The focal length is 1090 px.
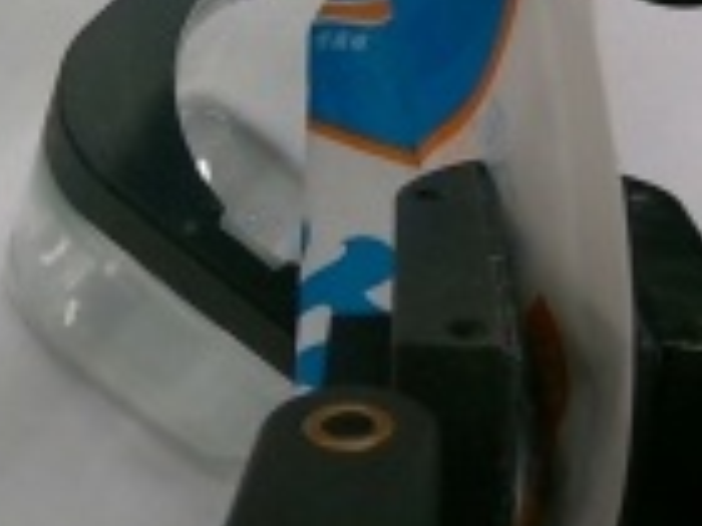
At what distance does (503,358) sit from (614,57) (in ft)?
0.787

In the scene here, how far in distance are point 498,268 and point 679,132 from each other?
22.7 cm

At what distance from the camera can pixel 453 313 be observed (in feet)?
0.275

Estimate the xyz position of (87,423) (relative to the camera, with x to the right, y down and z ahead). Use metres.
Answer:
(-0.051, 0.031, 0.216)

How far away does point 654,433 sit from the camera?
81mm

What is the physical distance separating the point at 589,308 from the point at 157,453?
0.481 feet

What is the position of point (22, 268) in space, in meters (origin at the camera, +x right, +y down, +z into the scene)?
(-0.059, 0.001, 0.201)

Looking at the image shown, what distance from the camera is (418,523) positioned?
0.214ft

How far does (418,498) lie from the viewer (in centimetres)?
6.7

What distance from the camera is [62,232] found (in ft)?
0.544

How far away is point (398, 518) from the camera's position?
66 millimetres

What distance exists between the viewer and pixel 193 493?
0.718 ft

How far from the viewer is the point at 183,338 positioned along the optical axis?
18.0 cm
